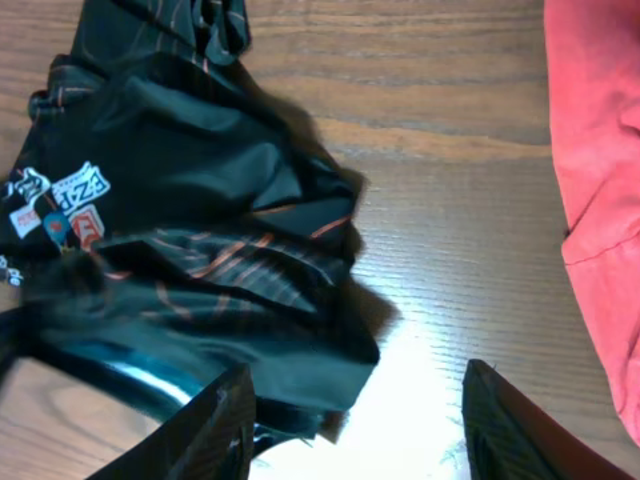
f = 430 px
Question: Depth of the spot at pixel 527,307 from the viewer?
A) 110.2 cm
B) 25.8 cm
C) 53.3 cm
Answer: B

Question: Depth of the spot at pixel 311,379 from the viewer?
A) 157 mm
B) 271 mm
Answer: B

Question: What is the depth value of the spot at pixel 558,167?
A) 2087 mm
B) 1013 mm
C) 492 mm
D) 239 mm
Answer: D

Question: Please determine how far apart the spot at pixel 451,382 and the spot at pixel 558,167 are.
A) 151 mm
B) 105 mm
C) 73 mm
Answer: A

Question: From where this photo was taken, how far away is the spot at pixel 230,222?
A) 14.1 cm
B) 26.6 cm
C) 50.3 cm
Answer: B

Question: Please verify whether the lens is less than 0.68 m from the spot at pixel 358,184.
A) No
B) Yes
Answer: B

